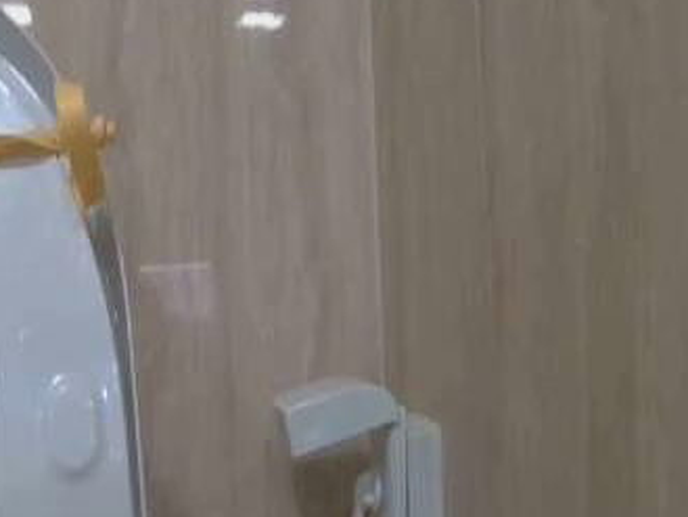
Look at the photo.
**i need the depth for the spot at (208, 199)
Report lengths in centimetres. Just the number.**
73.9

**How far does the camera sit from the spot at (197, 335) (centimetres)? Just the number.**
71.4

**Please report how much more distance separates the camera from the spot at (304, 448) than from the spot at (588, 457). Report lengths in centimetres. Just the number.**
17.1

